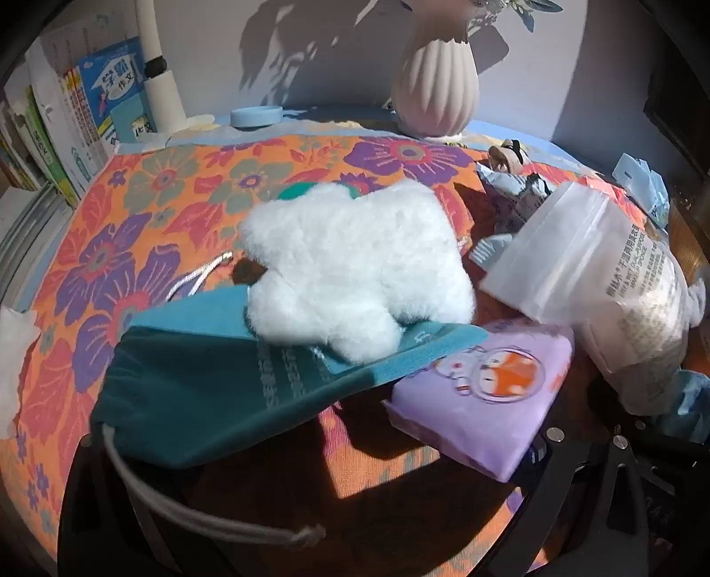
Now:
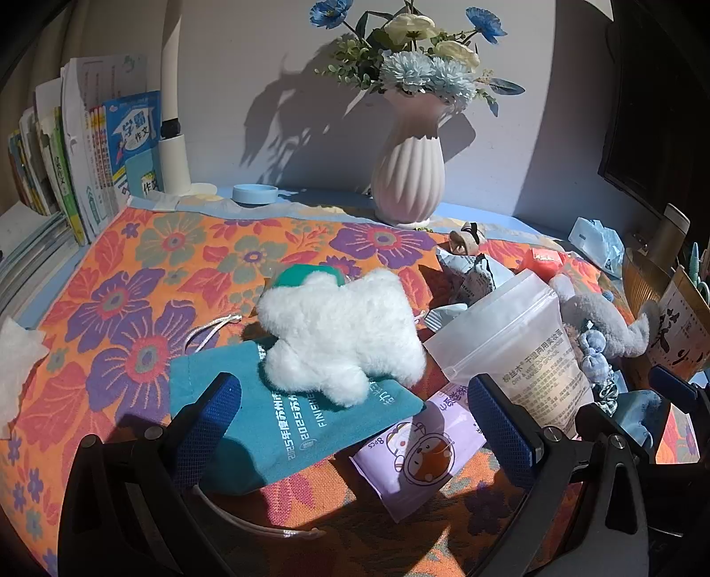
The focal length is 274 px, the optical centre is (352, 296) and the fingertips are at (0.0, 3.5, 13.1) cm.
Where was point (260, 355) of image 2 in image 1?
[248, 298]
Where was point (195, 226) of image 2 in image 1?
[186, 158]
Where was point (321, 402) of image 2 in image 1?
[330, 359]
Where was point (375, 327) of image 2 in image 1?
[409, 249]
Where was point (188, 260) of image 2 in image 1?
[177, 197]
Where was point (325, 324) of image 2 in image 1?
[335, 242]
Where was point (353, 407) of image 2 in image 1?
[376, 362]
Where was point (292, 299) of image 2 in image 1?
[287, 212]
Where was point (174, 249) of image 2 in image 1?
[163, 188]
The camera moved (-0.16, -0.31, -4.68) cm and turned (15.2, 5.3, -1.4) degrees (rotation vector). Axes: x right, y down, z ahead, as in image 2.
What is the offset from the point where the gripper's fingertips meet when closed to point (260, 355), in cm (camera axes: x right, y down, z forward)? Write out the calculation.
Match in image 1: (248, 298)
Lens distortion: small
With the camera's turn undone = (248, 298) rotated by (-15.2, -5.3, 1.4) degrees = (212, 371)
Disparity in x = 212 - 260 = -48 px
Pixels from centre = 212 - 352 = -140 px
Depth = (focal length × move right - pixels from centre × move ahead) / disparity = (274 × (-0.16) - (-140) × (-4.68)) / (-48) = (-43.84 - 655.2) / (-48) = -699.04 / (-48) = 14.6 cm
Right of the camera ≈ -5.2 cm
Down from the camera ≈ 3.3 cm
Offset = (right, down, depth) - fingertips = (-5.2, 3.3, 14.6) - (0.0, 3.5, 13.1) = (-5.2, -0.2, 1.5) cm
Between the fingers? no
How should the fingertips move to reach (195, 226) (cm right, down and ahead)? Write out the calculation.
Match in image 1: (186, 158)
Lens distortion: too large to triangulate
Depth by eye ≈ 28.0 cm
Right of the camera ≈ -18.8 cm
Down from the camera ≈ -8.4 cm
Offset = (right, down, depth) - fingertips = (-18.8, -8.4, 28.0) - (0.0, 3.5, 13.1) = (-18.8, -11.9, 14.9) cm
Between the fingers? no
